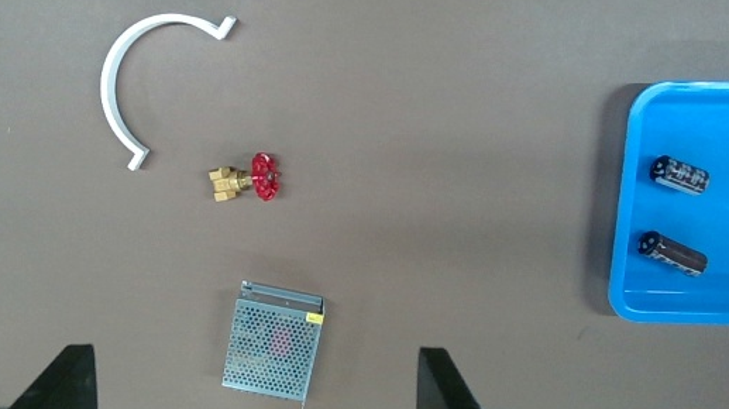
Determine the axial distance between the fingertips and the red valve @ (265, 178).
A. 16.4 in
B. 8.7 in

A.

